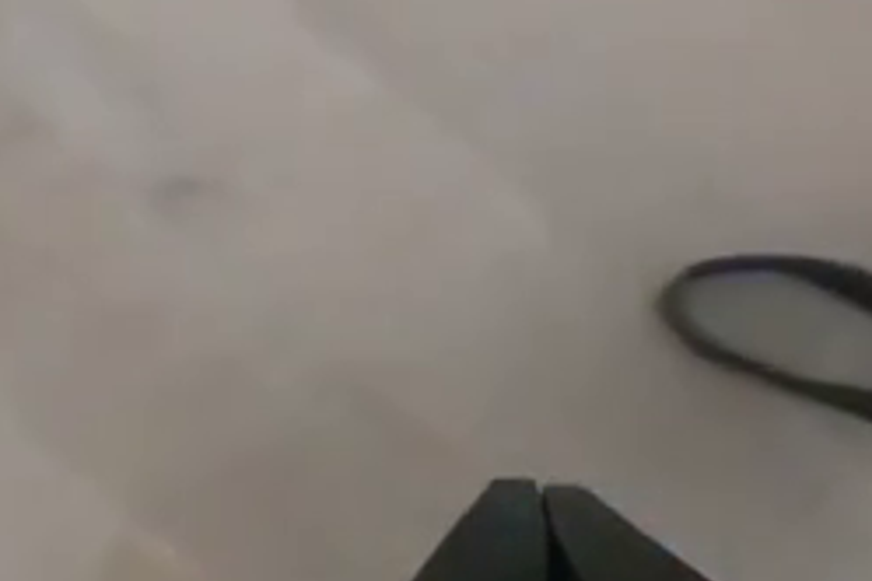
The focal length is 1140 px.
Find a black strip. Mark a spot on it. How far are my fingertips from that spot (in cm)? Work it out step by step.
Where the fingertips would meet: pixel (552, 528), depth ≈ 10.9 cm
Black strip: pixel (852, 285), depth ≈ 20.0 cm
Forward = object depth - fingertip depth = 20.0 - 10.9 = 9.1 cm
Right of the fingertips ≈ 6.2 cm
Down from the fingertips ≈ -2.7 cm
Total distance = √(forward² + right² + down²) = √(9.1² + 6.2² + (-2.7)²) = 11.3 cm
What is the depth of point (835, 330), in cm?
20.5
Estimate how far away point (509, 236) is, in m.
0.210
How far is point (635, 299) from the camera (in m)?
0.208
